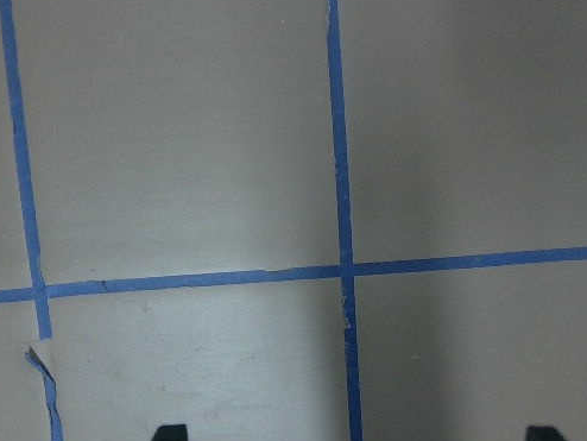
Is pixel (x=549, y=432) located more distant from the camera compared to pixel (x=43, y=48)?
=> No
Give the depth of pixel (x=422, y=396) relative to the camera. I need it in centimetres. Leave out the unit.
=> 43.9
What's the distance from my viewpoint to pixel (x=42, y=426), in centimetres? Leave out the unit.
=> 44.5
